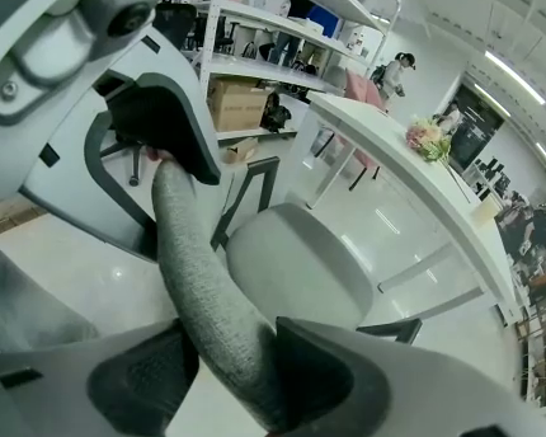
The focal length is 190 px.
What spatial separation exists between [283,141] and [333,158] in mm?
596

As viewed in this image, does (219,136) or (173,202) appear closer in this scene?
(173,202)

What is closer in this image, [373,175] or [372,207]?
[372,207]

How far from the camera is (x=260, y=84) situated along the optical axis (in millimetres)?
1304

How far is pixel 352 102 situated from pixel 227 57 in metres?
1.160

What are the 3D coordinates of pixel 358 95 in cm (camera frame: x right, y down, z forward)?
(79.0, -106.7, 151.7)

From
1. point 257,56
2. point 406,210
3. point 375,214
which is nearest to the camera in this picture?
point 375,214

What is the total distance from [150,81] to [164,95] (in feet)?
0.047

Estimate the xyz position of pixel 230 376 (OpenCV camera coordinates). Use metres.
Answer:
(-0.017, 0.076, 0.074)

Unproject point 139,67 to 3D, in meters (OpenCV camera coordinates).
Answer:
(-0.064, -0.079, 0.068)

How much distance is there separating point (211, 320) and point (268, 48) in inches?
186.41

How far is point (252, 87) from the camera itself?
4.023 feet

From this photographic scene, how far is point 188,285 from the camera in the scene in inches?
3.48

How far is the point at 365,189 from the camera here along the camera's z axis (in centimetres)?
193.9

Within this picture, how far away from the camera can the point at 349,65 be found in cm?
208.7

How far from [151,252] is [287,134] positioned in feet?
7.480

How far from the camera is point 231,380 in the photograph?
0.074 m

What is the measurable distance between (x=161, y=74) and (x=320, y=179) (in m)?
1.753

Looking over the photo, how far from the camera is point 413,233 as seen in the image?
5.915ft

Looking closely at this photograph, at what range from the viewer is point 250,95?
1.263 metres

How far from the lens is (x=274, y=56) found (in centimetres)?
332.8

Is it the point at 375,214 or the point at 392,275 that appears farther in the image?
the point at 375,214

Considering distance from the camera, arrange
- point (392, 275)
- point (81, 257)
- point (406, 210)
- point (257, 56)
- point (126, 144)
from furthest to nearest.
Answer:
1. point (257, 56)
2. point (406, 210)
3. point (392, 275)
4. point (126, 144)
5. point (81, 257)
